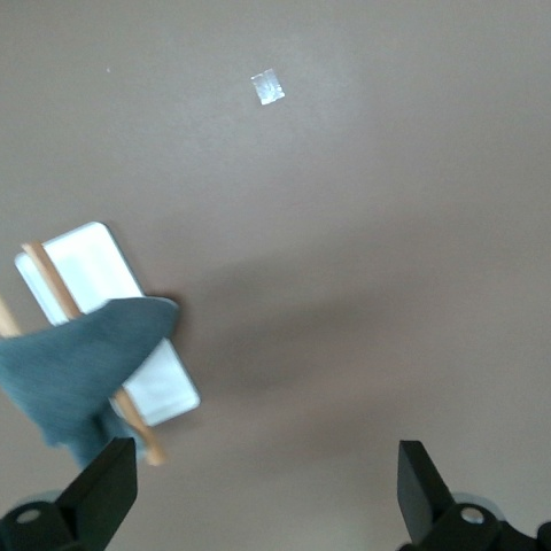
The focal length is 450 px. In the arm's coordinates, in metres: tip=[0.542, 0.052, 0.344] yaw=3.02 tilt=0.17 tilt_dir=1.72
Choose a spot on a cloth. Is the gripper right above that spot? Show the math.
Cloth: at (60, 372)
Where the gripper would land: (273, 259)
Gap right in the image ≈ -0.182 m
Gap up in the image ≈ -0.063 m
Image right, in the arm's axes = (cos(yaw), sin(yaw)) = (cos(3.02), sin(3.02)) = (-0.993, 0.121)
Image up, in the arm's axes = (-sin(yaw), cos(yaw)) = (-0.121, -0.993)
Move = gap right × image right + gap up × image up = -0.182 × (-0.993, 0.121) + (-0.063) × (-0.121, -0.993) = (0.188, 0.041) m
New position = tip + move = (0.542, 0.052) + (0.188, 0.041) = (0.730, 0.093) m
Distance to move = √(0.188² + 0.041²) = 0.192 m
Lined up (within 0.02 m)? 0.192 ≥ 0.02, so no
